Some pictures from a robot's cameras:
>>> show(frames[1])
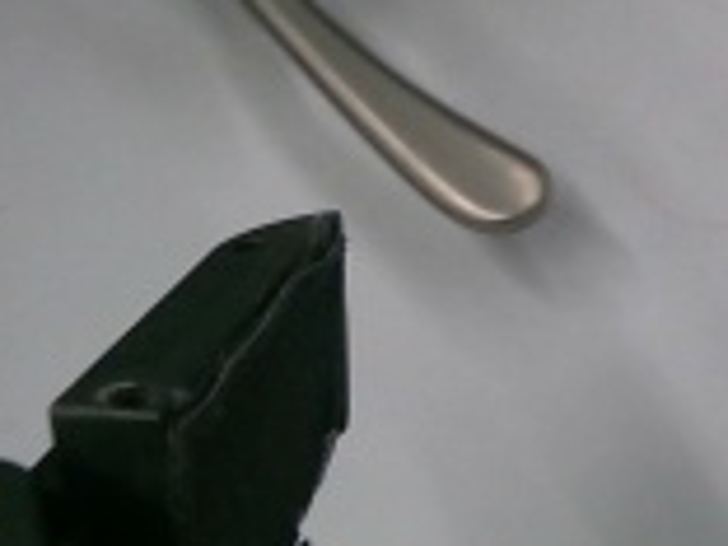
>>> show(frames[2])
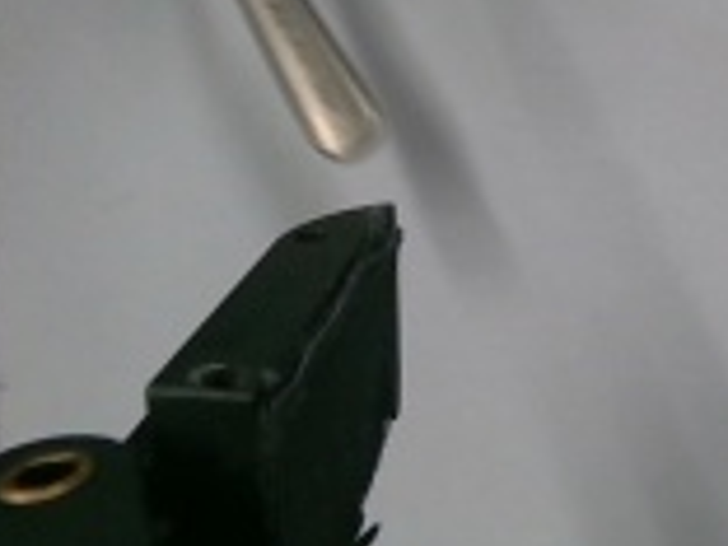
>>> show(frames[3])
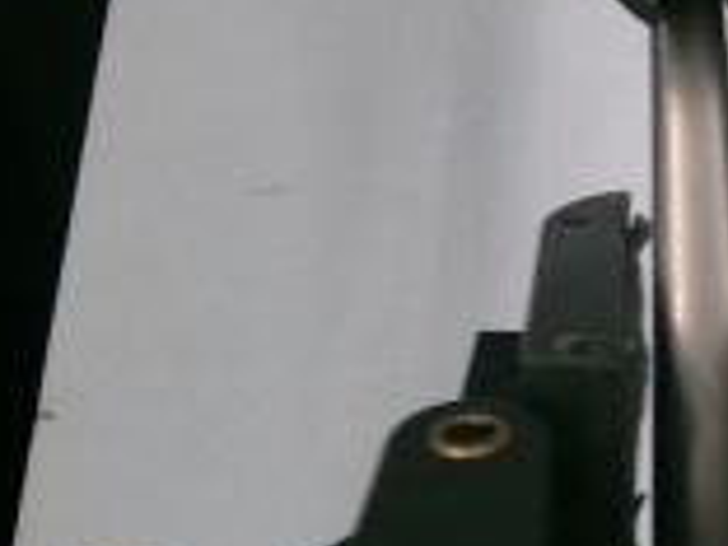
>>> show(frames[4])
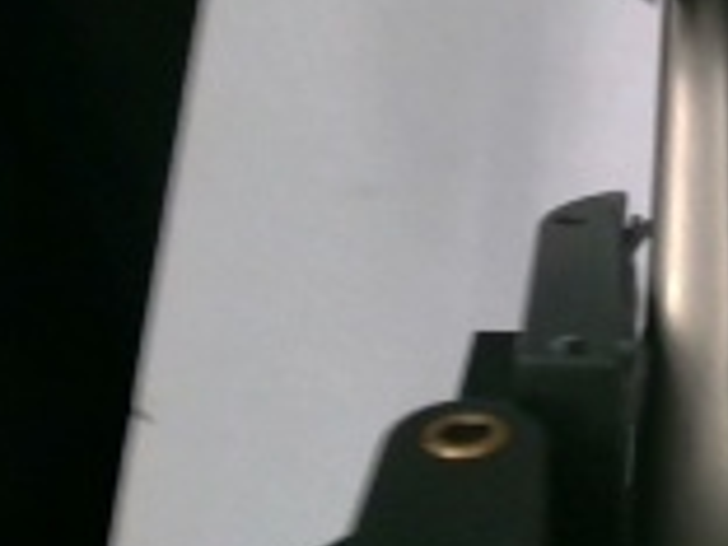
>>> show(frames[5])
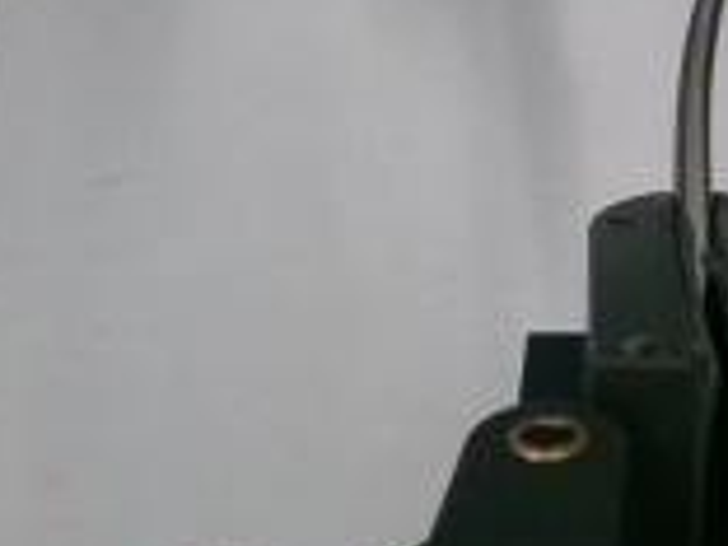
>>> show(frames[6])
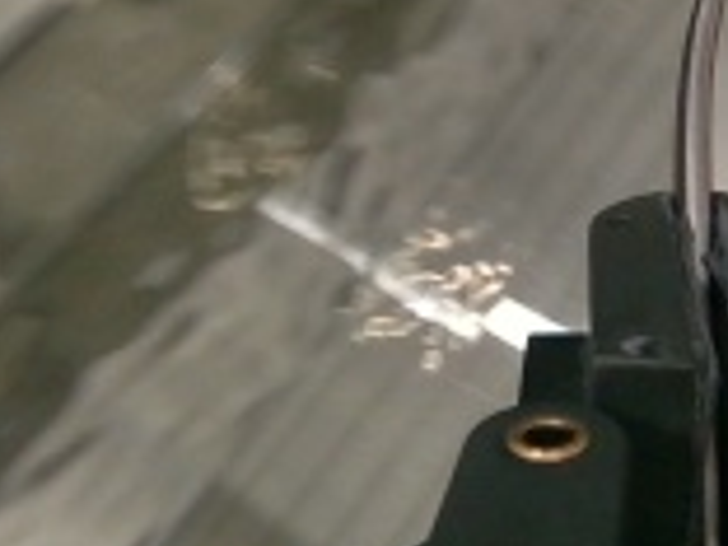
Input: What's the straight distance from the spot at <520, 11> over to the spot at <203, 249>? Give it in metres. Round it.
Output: 0.09
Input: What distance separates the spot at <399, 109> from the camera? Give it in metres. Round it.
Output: 0.23
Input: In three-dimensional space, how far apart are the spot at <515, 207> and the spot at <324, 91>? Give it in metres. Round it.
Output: 0.06
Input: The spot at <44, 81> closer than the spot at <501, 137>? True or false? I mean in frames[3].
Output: False.
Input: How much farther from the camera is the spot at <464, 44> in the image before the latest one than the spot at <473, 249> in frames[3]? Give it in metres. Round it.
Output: 0.05
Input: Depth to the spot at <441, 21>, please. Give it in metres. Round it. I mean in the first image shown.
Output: 0.24
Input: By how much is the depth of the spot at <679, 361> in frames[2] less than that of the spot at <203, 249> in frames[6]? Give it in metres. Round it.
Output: 0.05
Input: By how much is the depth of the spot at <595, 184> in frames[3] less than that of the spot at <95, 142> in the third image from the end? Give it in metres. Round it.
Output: 0.08
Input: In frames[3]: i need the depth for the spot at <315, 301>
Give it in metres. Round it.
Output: 0.16
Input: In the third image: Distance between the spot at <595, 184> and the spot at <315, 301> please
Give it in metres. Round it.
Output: 0.05
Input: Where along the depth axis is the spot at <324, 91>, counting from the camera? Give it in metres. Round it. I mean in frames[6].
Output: 0.24
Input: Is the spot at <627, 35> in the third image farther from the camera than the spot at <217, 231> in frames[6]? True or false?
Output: False.
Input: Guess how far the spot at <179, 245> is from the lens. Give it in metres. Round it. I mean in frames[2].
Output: 0.23
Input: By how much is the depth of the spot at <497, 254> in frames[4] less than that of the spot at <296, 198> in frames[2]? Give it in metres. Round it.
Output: 0.07
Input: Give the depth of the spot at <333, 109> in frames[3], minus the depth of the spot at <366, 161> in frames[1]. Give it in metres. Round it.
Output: -0.05
